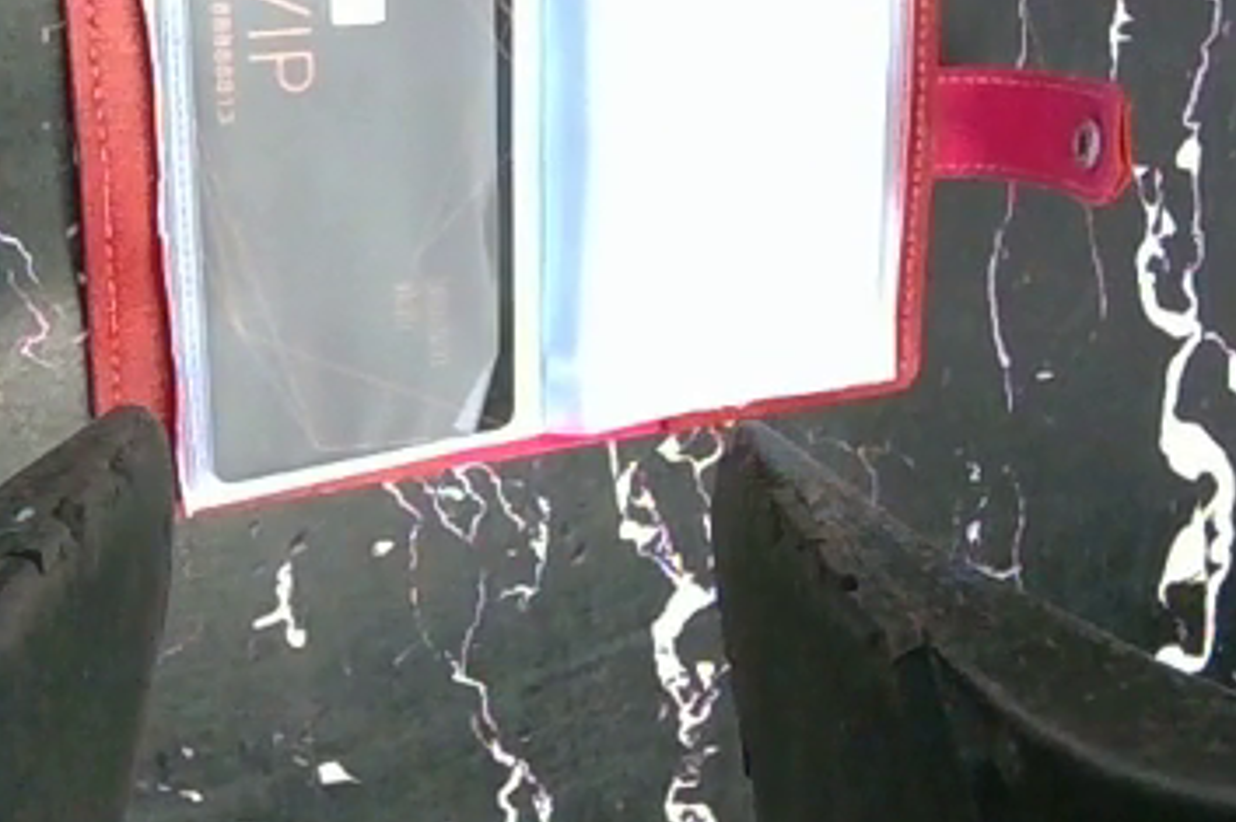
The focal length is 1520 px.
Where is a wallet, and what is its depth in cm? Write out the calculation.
Pixel: (533, 120)
Opposite edges: (80, 184), (1124, 111)
Size in pixels = sqrt((1124 - 80)**2 + (184 - 111)**2) = 1047 px
Real size ~ 17.4 cm
Depth = focal length * real size / size in pixels = 1520 * 17.4 / 1047 = 25.3 cm
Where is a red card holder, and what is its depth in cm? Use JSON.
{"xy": [1006, 124], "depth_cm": 28.1}
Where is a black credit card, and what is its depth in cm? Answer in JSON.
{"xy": [348, 8], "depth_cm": 22.8}
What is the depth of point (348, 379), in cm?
24.1
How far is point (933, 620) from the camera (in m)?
0.09
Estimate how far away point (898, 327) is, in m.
0.29
